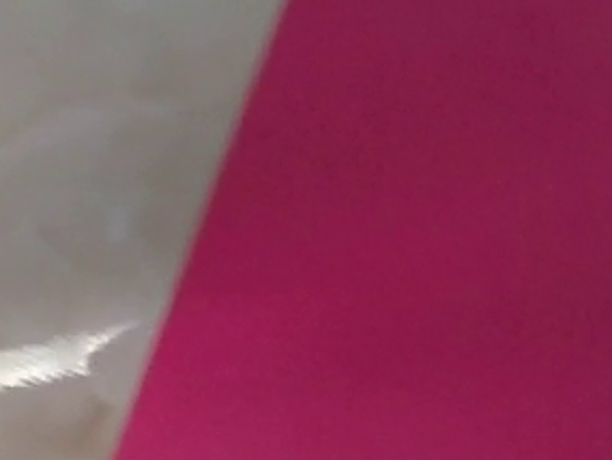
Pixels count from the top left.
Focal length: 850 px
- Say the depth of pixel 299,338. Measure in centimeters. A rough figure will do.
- 12 cm
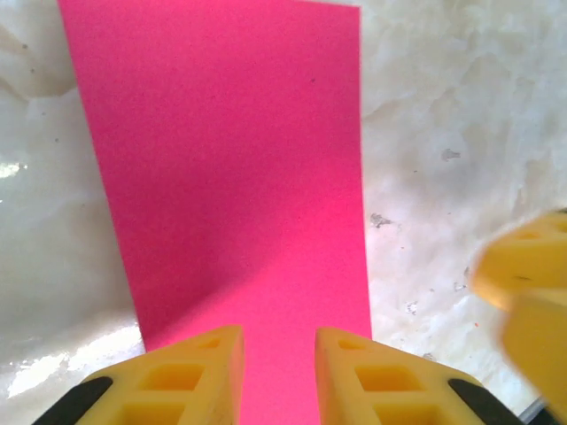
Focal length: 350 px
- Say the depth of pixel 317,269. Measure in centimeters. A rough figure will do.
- 14 cm
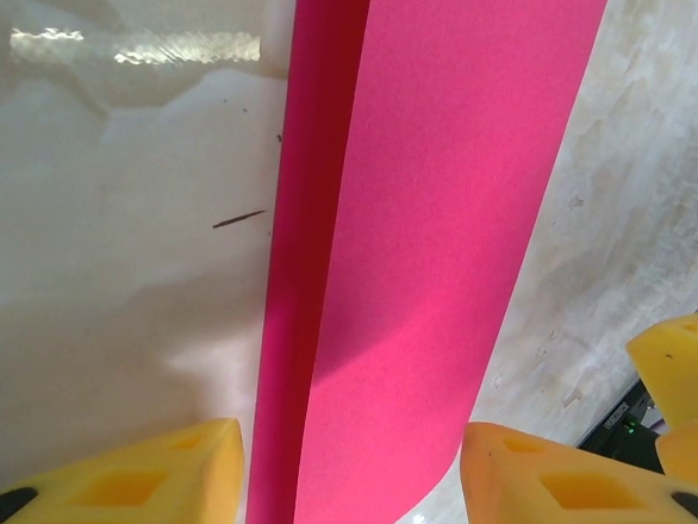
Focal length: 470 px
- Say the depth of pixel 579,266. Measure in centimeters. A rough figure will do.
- 21 cm
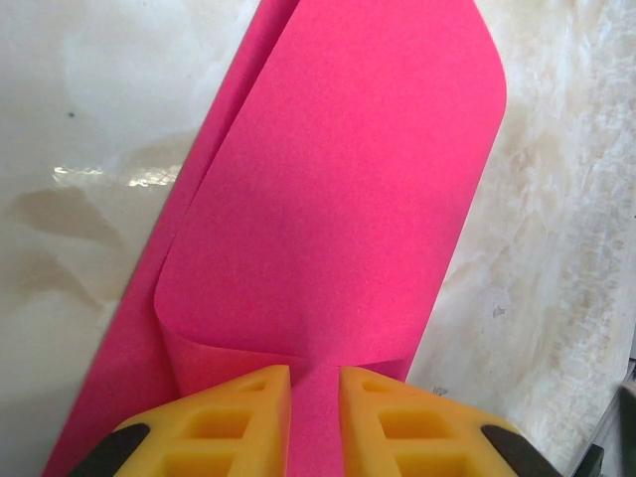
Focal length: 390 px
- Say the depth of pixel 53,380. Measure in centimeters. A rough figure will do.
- 6 cm
